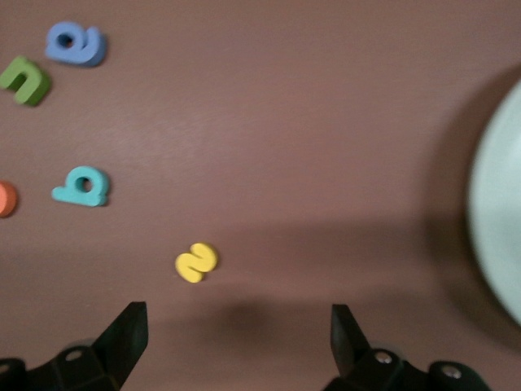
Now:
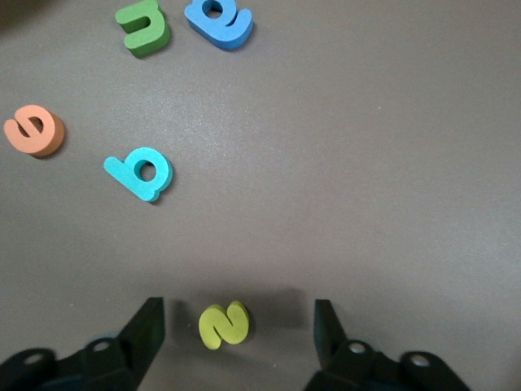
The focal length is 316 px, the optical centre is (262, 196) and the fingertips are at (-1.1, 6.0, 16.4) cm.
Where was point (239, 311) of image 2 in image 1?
[202, 248]
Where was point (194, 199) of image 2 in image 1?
[131, 186]
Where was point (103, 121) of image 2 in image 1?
[37, 166]
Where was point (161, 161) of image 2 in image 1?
[93, 172]
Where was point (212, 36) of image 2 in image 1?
[78, 61]
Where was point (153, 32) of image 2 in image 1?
[33, 82]
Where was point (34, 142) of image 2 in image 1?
out of view
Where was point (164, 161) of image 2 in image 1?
[96, 171]
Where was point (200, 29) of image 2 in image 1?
[66, 60]
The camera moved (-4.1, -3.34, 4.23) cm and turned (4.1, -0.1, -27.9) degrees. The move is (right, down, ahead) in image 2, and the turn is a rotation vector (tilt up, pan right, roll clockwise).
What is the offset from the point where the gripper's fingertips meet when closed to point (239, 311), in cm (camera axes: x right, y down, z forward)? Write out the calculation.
In image 1: (202, 248)
Lens distortion: small
Corrected for the turn = (202, 248) rotated by (-4.1, 0.1, 27.9) degrees = (179, 236)
Shift in y = 236 - 311 = -75 px
Pixels from centre = 236 - 196 = 40 px
Depth = (focal length * move down - pixels from centre * move ahead) / shift = (316 * (-3.34) - 40 * 4.23) / (-75) = (-1055.44 - 169.2) / (-75) = -1224.64 / (-75) = 16.3 cm
Right of the camera = (x - centre x) * depth / focal length = (239 - 262) * 16.3 / 316 = -1.2 cm
Down from the camera = (y - centre y) * depth / focal length = (311 - 196) * 16.3 / 316 = 5.9 cm
Offset = (right, down, depth) - fingertips = (-1.2, 5.9, 16.3) - (-1.1, 6.0, 16.4) = (-0.1, -0.1, -0.1) cm
Between the fingers? yes
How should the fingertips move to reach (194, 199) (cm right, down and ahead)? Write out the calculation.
In image 1: (131, 186)
Lens distortion: small
Corrected for the turn = (131, 186) rotated by (-4.1, 0.1, 27.9) degrees = (147, 148)
Shift in y = 148 - 199 = -51 px
Pixels from centre = 148 - 196 = -48 px
Depth = (focal length * move down - pixels from centre * move ahead) / shift = (316 * (-3.34) - (-48) * 4.23) / (-51) = (-1055.44 - (-203.04)) / (-51) = -852.4 / (-51) = 16.7 cm
Right of the camera = (x - centre x) * depth / focal length = (194 - 262) * 16.7 / 316 = -3.6 cm
Down from the camera = (y - centre y) * depth / focal length = (199 - 196) * 16.7 / 316 = 0.2 cm
Offset = (right, down, depth) - fingertips = (-3.6, 0.2, 16.7) - (-1.1, 6.0, 16.4) = (-2.5, -5.8, 0.3) cm
Between the fingers? no
